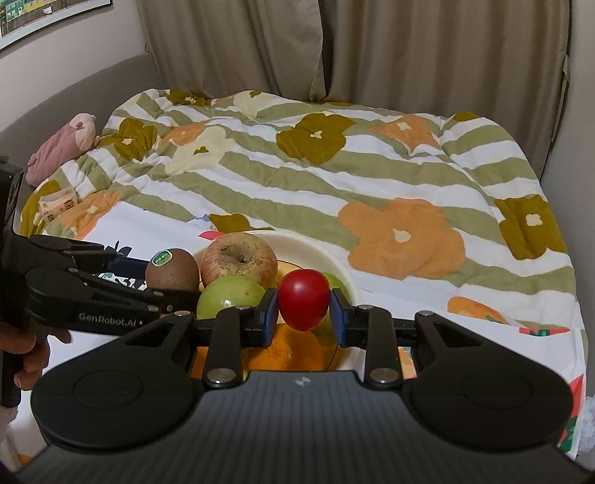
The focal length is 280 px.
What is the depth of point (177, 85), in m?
1.425
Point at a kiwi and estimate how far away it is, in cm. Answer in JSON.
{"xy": [172, 267], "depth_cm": 20.8}
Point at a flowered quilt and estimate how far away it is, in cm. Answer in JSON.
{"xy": [434, 209], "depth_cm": 59.0}
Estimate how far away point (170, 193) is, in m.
0.771
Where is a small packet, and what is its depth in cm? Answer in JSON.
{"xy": [67, 200], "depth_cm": 71.4}
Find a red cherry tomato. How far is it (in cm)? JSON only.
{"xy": [304, 298], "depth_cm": 13.5}
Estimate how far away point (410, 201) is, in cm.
62.2
